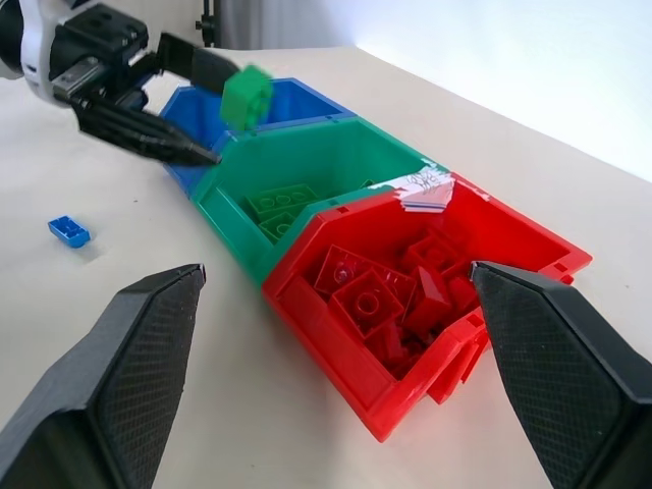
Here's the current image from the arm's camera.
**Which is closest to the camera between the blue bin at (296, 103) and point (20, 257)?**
point (20, 257)

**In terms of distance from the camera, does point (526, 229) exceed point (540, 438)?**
yes

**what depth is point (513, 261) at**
roughly 11.6 in

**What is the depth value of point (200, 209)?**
roughly 12.6 in

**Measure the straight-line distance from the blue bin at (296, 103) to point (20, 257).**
roughly 11.7 in

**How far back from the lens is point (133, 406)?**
roughly 2.6 in

